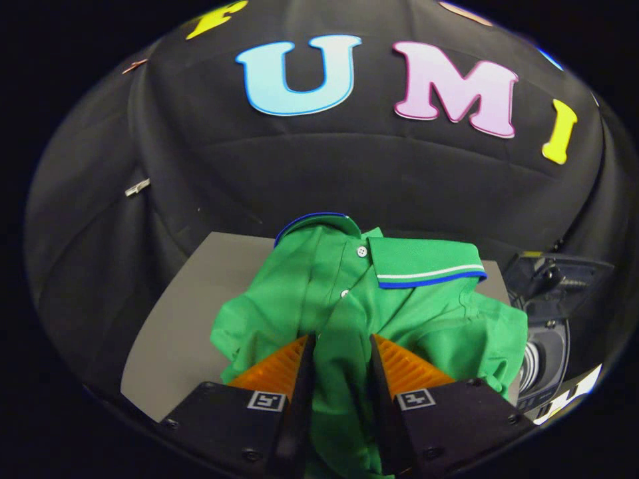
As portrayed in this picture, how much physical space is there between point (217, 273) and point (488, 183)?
730 mm

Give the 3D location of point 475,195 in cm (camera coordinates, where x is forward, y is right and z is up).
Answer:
(54.4, 48.3, 16.8)

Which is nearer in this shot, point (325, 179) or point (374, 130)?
point (374, 130)

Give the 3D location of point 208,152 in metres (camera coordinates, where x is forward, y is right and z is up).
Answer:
(0.589, -0.368, 0.323)

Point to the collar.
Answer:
[311,227]

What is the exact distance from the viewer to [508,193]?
0.498 m

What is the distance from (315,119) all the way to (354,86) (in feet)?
0.472

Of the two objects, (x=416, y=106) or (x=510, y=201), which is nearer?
(x=416, y=106)

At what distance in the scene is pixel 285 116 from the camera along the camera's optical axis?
0.487 m

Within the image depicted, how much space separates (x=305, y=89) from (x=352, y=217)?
47.4 cm

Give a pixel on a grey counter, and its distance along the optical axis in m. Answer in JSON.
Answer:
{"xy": [178, 332], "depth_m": 0.177}

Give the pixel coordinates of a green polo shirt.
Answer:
(371,299)

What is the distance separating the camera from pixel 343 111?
0.461m

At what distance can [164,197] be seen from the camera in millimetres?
686

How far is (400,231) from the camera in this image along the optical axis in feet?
2.328

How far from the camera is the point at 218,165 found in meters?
0.623

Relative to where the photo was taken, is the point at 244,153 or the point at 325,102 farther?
the point at 244,153

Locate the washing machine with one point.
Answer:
(544, 346)

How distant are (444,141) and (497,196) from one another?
0.948ft

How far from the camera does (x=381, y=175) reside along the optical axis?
1.897 feet

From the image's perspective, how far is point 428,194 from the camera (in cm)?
58.9
